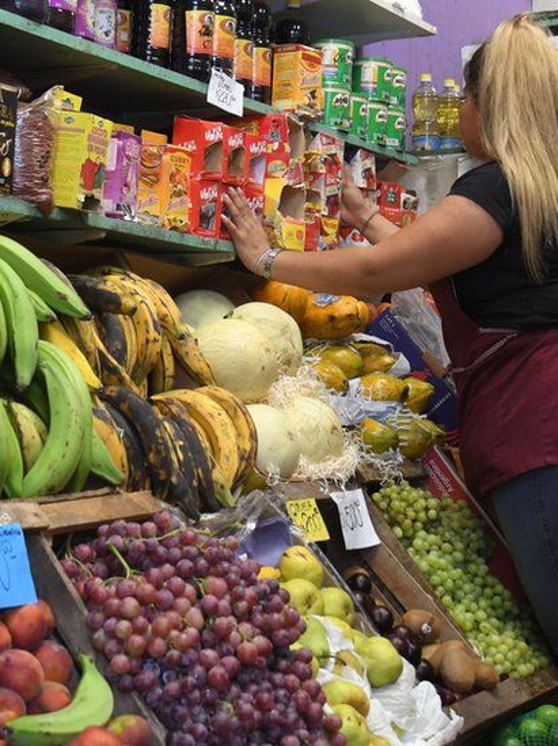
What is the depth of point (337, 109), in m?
4.332
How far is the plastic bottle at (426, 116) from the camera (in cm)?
507.4
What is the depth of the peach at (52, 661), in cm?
227.0
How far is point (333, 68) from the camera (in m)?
4.328
